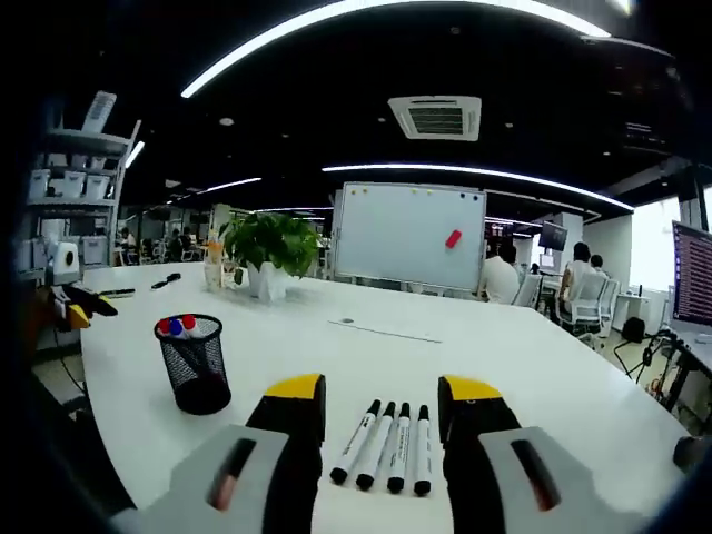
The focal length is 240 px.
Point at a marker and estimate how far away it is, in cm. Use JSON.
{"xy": [349, 455], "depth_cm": 16.7}
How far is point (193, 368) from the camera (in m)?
0.172
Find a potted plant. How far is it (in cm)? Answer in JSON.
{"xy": [270, 244], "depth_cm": 67.5}
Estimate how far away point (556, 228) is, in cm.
264.5
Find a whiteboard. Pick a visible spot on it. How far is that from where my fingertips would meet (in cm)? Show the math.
Where the fingertips would meet: at (393, 367), depth ~ 12.8 cm
Whiteboard: at (396, 227), depth ~ 140.0 cm
Forward = object depth - fingertip depth = 140.0 - 12.8 = 127.2 cm
Right of the fingertips ~ 12.7 cm
Down from the fingertips ~ -32.3 cm
Straight-line distance = sqrt(forward**2 + right**2 + down**2) = sqrt(127.2**2 + 12.7**2 + (-32.3)**2) = 131.8 cm
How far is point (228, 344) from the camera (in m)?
0.370
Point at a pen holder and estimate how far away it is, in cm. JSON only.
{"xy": [194, 361], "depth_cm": 17.3}
